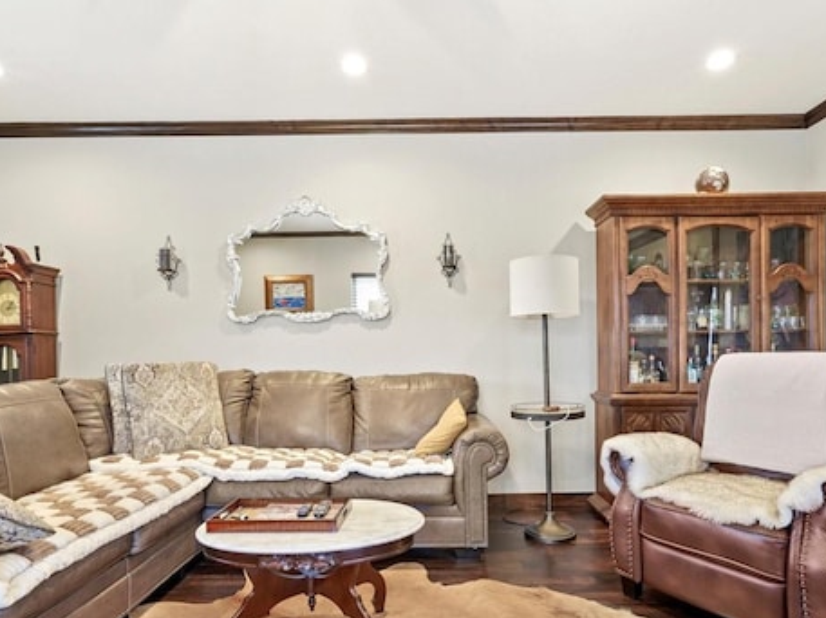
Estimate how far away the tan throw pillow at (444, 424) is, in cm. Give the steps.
Edge pixels: (462, 403), (418, 455)
True size ≈ 37.5 cm
Size in the image = √((462 − 418)² + (455 − 403)²) = 68 px
Focal length ≈ 540 px
Distance = focal length × true size ÷ size in the image = 540 × 37.5 ÷ 68 = 297.8 cm
